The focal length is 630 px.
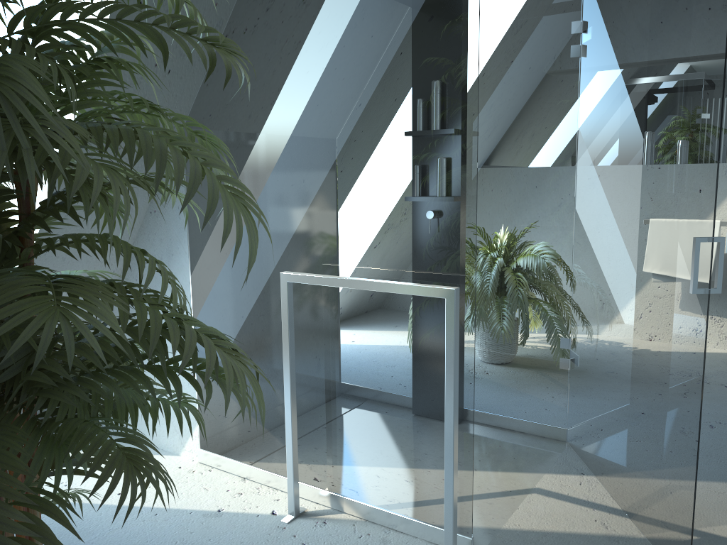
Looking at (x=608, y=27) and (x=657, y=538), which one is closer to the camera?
(x=657, y=538)

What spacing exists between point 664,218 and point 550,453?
4.00ft

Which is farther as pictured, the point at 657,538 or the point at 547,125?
the point at 547,125

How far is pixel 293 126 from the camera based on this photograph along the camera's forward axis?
2.12 meters

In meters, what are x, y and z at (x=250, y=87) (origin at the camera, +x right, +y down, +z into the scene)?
(-0.39, -0.65, 2.20)

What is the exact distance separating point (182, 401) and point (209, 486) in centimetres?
145

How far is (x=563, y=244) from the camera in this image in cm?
267

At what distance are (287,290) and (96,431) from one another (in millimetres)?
1160

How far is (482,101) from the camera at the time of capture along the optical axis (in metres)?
2.79

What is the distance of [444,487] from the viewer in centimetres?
198

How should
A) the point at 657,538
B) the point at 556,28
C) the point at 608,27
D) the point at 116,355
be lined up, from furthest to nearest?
the point at 556,28 > the point at 608,27 > the point at 657,538 > the point at 116,355

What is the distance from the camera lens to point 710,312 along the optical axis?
4.21 meters

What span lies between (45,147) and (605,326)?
209 cm

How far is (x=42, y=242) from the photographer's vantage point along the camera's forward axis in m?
1.03

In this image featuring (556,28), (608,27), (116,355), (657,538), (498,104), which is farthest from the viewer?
(498,104)

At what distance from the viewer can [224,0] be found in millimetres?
2155

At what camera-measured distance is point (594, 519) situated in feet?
7.07

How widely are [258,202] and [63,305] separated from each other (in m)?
1.53

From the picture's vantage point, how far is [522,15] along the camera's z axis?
8.65ft

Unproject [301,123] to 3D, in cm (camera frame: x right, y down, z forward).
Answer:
(-21, -50, 210)

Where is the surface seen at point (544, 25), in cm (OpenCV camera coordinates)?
(75, -102, 259)

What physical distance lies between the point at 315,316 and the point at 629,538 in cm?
125

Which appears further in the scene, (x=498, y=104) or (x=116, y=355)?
(x=498, y=104)
